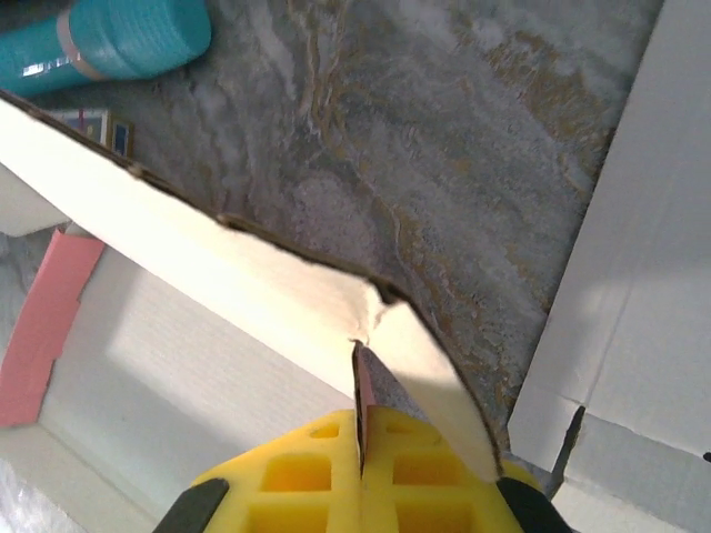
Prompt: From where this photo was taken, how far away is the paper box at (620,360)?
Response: approx. 18.2 centimetres

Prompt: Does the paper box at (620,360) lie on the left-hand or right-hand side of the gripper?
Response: right

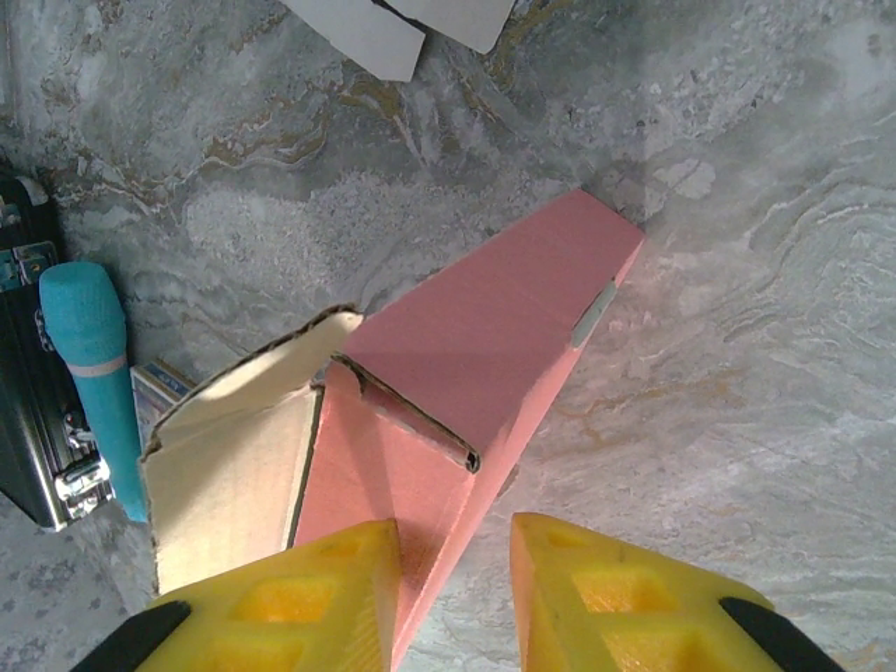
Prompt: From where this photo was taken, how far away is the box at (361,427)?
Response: approx. 8.5 centimetres

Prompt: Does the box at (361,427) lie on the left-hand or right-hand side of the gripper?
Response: left

